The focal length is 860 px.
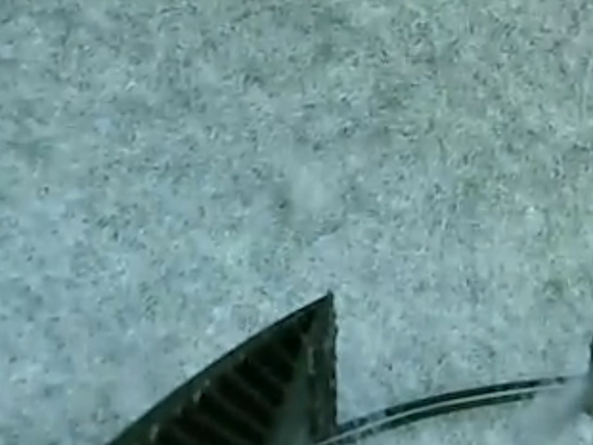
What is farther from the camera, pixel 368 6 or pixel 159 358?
pixel 368 6

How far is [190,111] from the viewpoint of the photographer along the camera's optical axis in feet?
0.509

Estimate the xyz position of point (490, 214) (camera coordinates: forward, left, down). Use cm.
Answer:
(16.7, -3.8, -0.1)

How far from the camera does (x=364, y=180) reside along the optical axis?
6.35 inches

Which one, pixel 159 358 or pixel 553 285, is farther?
pixel 553 285

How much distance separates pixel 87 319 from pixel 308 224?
0.134ft

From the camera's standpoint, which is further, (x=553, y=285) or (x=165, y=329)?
(x=553, y=285)

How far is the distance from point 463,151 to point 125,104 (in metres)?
0.064

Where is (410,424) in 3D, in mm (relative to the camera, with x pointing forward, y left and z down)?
(155, -21, 37)

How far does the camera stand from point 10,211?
0.475 ft

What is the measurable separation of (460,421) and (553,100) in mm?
69

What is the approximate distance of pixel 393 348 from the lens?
0.157 m

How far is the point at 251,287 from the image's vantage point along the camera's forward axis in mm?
152

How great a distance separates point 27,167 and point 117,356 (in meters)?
0.034

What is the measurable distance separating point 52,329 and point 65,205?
0.020 metres

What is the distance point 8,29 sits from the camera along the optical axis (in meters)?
0.150

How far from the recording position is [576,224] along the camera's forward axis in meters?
0.172

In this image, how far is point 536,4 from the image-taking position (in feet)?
0.586

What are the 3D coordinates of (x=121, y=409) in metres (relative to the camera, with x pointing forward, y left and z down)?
(0.144, 0.028, 0.030)

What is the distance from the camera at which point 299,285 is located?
0.507 ft
